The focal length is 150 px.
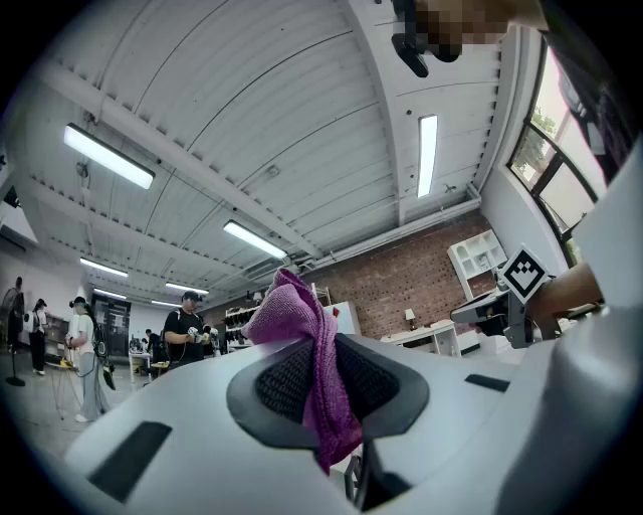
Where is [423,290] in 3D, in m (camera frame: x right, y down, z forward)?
(1.896, 0.572, 2.498)

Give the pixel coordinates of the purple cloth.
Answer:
(324,367)

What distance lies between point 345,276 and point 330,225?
1.16 m

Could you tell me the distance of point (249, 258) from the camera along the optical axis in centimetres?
319.1

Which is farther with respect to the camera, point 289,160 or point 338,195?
point 338,195

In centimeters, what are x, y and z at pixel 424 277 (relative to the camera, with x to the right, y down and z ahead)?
(194.9, 33.3, 255.5)

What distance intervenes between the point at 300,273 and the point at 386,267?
194.8cm

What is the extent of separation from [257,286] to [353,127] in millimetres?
4219

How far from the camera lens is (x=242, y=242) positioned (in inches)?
104.76

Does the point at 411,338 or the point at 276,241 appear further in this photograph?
the point at 276,241

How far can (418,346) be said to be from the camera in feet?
7.10

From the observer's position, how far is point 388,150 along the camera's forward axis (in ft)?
5.08

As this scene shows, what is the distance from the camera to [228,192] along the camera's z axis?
1.52 meters

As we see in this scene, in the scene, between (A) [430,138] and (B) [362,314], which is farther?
(B) [362,314]

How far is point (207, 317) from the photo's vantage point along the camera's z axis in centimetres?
473.5

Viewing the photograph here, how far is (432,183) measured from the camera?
212.0 cm

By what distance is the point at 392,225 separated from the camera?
3.12 meters

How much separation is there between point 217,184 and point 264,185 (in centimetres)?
56.3
